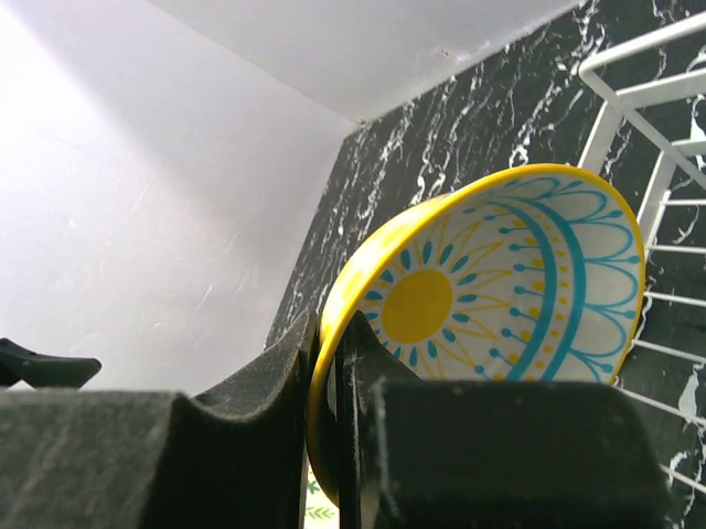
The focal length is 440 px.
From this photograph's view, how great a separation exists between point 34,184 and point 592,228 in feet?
2.873

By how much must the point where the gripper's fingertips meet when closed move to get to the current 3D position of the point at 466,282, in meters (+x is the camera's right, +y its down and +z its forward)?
(0.053, -0.011, 0.024)

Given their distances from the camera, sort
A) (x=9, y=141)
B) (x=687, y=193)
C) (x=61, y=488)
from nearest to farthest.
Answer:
(x=61, y=488) < (x=687, y=193) < (x=9, y=141)

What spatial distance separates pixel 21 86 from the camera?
0.720 metres

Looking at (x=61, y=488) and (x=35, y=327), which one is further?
(x=35, y=327)

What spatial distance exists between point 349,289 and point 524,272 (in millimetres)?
91

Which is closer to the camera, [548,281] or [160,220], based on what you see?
[548,281]

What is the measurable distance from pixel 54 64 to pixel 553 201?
88.9 centimetres

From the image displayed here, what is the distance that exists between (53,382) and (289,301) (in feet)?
1.468

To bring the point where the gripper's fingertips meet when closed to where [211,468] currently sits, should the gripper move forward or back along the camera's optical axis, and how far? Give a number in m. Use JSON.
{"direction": "back", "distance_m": 0.106}

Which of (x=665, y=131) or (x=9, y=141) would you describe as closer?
(x=665, y=131)

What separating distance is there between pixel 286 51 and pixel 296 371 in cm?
80.5

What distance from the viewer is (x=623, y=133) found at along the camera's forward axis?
1.087 feet

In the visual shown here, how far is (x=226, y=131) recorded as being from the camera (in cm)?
86.0

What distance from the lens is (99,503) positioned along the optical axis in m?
0.028

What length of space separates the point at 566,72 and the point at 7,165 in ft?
2.778

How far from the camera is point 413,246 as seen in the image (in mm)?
156

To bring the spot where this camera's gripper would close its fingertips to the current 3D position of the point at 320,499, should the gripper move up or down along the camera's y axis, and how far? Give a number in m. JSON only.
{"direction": "down", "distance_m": 0.218}

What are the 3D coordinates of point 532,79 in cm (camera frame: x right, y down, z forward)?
(19.0, -20.1, 45.8)

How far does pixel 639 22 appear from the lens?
1.180 ft

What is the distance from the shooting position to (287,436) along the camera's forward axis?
74 mm

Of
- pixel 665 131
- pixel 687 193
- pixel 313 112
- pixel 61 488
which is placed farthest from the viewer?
pixel 313 112

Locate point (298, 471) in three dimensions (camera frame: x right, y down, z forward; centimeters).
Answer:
(-1.2, 4.4, 9.4)

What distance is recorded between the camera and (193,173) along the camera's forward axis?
0.843 meters

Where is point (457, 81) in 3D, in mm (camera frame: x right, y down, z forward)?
(145, -262, 604)

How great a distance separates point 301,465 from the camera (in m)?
0.102

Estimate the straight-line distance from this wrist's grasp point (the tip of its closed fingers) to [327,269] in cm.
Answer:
60.4
